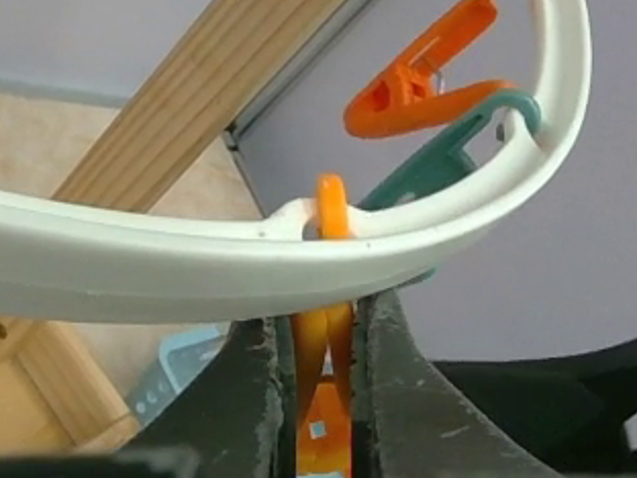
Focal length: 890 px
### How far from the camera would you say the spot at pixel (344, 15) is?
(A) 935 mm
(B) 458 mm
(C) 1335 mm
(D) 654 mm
A

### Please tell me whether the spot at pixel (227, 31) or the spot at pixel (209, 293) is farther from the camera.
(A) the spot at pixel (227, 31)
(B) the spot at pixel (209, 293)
A

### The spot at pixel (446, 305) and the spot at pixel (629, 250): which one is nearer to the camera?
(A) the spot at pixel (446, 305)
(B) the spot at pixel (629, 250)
B

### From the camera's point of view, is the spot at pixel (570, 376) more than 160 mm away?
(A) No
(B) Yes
B

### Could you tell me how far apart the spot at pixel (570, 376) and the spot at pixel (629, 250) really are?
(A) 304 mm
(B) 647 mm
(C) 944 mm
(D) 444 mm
D

